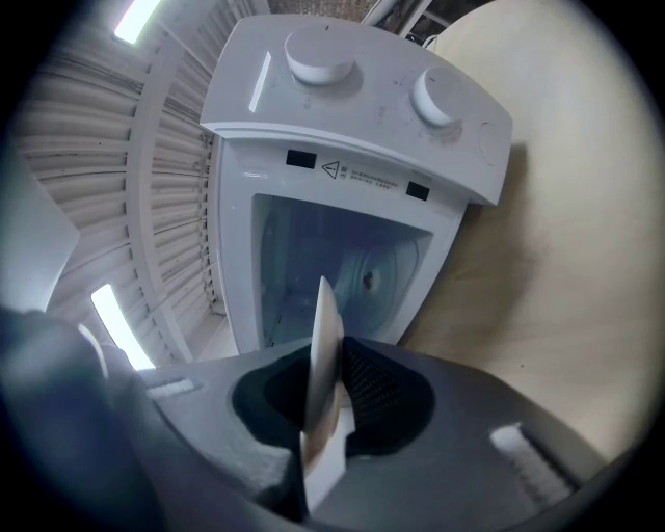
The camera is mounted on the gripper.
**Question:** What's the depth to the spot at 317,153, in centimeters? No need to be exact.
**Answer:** Looks like 11 cm.

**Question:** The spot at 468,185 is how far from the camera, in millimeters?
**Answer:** Estimated at 96 mm.

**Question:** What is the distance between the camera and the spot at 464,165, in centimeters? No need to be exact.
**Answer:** Around 9 cm.

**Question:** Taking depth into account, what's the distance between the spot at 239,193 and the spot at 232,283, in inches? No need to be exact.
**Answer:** Straight line: 4 in.

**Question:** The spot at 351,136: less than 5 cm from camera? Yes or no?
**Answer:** No

